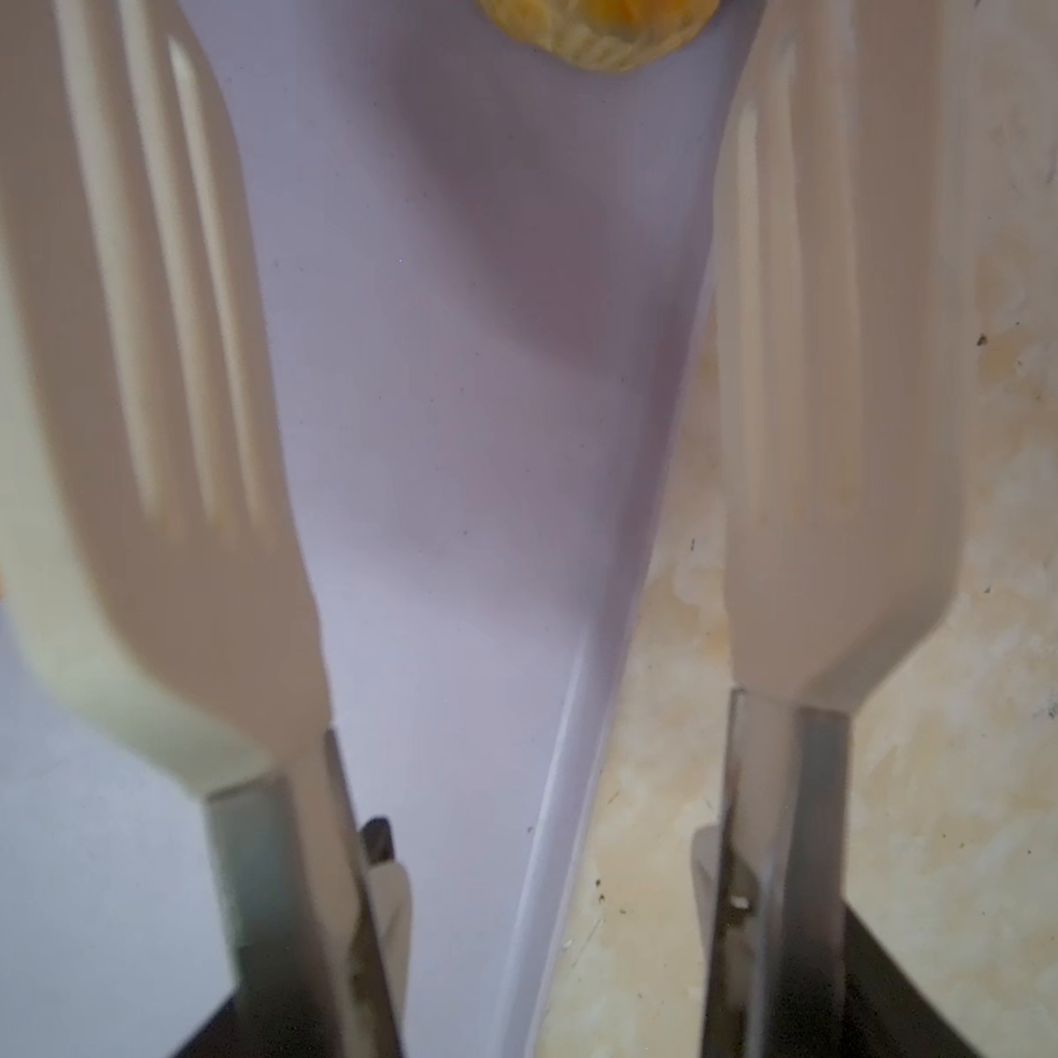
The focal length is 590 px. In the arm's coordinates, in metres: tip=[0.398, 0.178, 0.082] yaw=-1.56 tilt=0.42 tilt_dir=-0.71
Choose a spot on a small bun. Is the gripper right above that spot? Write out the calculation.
Small bun: at (597, 36)
Where the gripper would land: (487, 687)
Error right in the image ≈ 0.019 m
Error up in the image ≈ 0.132 m
Image right, in the arm's axes = (cos(yaw), sin(yaw)) = (cos(-1.56), sin(-1.56)) = (0.011, -1.000)
Image up, in the arm's axes = (-sin(yaw), cos(yaw)) = (1.000, 0.011)
Move = error right × image right + error up × image up = 0.019 × (0.011, -1.000) + 0.132 × (1.000, 0.011) = (0.132, -0.018) m
Goal = tip + move = (0.398, 0.178) + (0.132, -0.018) = (0.530, 0.160) m
Distance to move = √(0.132² + (-0.018)²) = 0.133 m
Lined up (within 0.02 m)? 0.133 ≥ 0.02, so no
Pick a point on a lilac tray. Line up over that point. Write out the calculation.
Lilac tray: at (465, 367)
Where the gripper would land: (487, 687)
Error right in the image ≈ -0.004 m
Error up in the image ≈ 0.076 m
Image right, in the arm's axes = (cos(yaw), sin(yaw)) = (cos(-1.56), sin(-1.56)) = (0.011, -1.000)
Image up, in the arm's axes = (-sin(yaw), cos(yaw)) = (1.000, 0.011)
Move = error right × image right + error up × image up = -0.004 × (0.011, -1.000) + 0.076 × (1.000, 0.011) = (0.076, 0.005) m
Goal = tip + move = (0.398, 0.178) + (0.076, 0.005) = (0.474, 0.183) m
Distance to move = √(0.076² + 0.005²) = 0.076 m
Lined up to begin with (within 0.02 m)? 0.076 ≥ 0.02, so no
